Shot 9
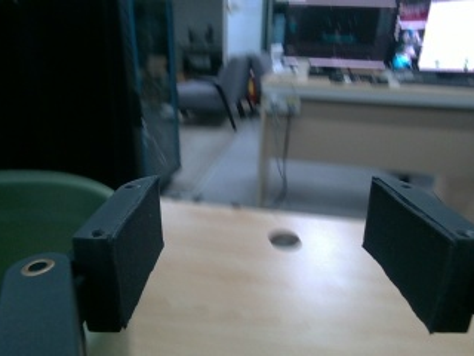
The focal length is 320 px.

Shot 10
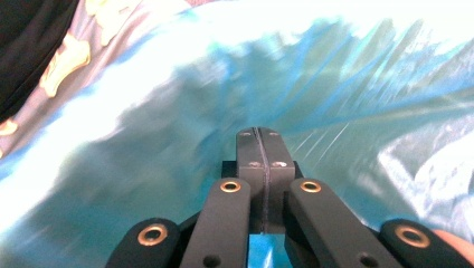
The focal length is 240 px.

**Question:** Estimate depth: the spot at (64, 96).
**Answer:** Approximately 0.29 m.

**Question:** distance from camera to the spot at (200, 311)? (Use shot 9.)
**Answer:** Approximately 0.38 m.

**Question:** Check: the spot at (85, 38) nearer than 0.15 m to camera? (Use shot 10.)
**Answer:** No.

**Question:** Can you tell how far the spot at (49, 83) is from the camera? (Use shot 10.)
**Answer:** Approximately 0.29 m.

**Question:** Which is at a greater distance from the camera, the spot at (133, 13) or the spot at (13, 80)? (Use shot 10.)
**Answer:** The spot at (133, 13).

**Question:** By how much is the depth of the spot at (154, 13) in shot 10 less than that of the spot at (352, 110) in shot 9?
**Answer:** 1.25 m.

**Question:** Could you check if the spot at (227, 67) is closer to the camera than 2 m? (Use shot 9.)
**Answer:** No.

